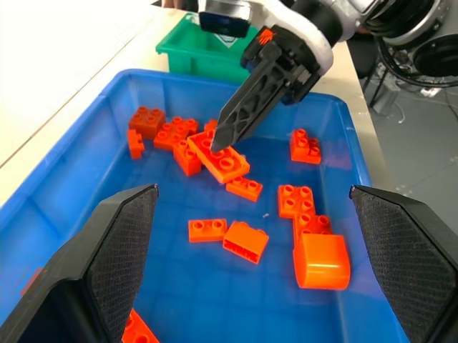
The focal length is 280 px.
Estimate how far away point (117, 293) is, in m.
0.067
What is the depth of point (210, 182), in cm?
26.9
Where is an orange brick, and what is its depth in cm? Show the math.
Location: (209, 230)
Edges: (189, 231), (227, 229)
Size in the image = √((227 - 189)² + (231 - 229)²) = 38 px
True size ≈ 3.0 cm
Distance from the camera = focal length · true size / size in the image = 280 · 3.0 / 38 = 22.1 cm
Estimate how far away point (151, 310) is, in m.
0.191
